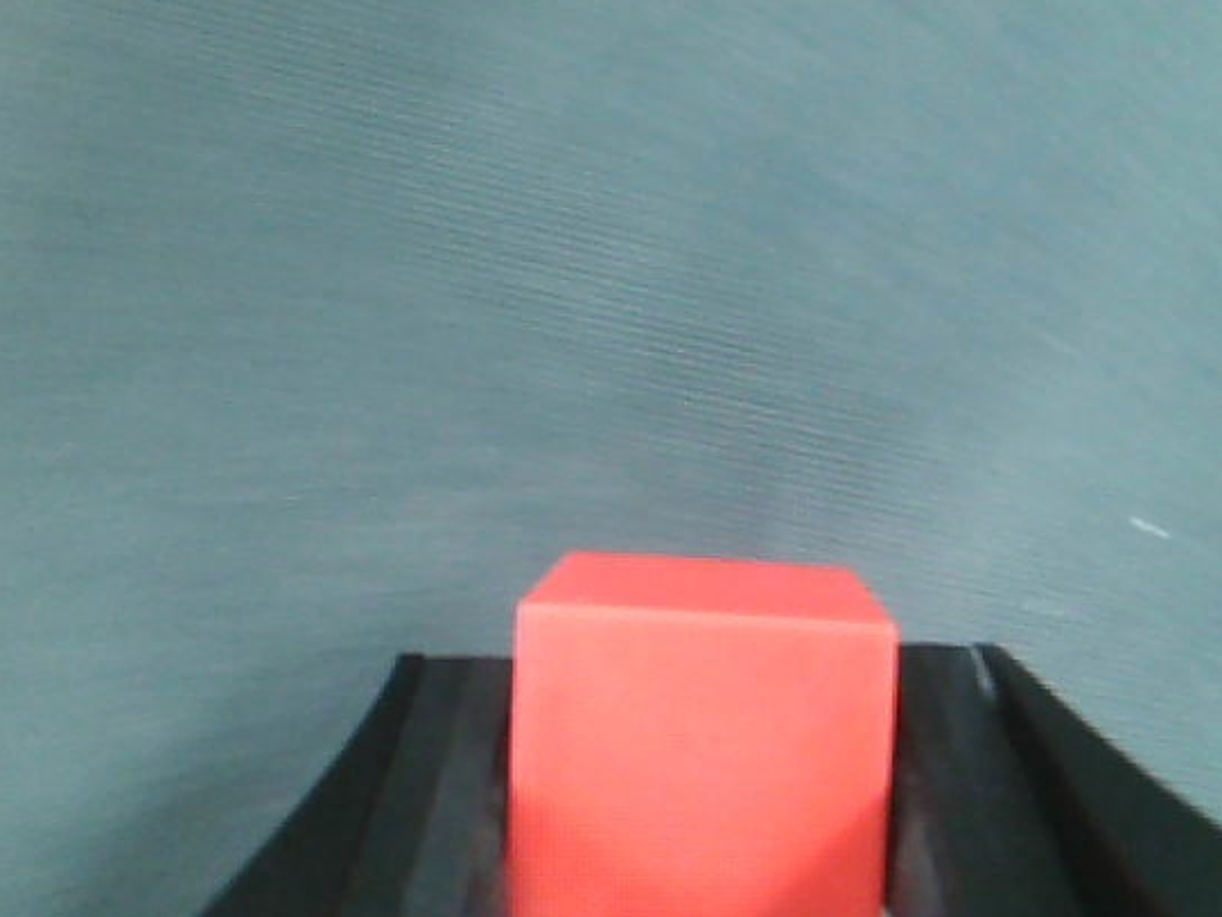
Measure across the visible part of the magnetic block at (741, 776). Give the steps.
Physical size ≈ 3.4 cm
Edges: (509, 764), (890, 784)
Size in the image = sqrt((890 - 509)^2 + (784 - 764)^2) = 382 px
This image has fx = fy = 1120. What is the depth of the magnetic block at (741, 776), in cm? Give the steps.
Depth = focal length * physical size / size in the image = 1120 * 3.4 / 382 = 10.0 cm
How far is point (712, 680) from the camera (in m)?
0.100
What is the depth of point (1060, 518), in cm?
16.6
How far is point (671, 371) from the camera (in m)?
0.159
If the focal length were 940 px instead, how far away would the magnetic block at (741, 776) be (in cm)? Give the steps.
Depth = focal length * physical size / size in the image = 940 * 3.4 / 382 = 8.4 cm
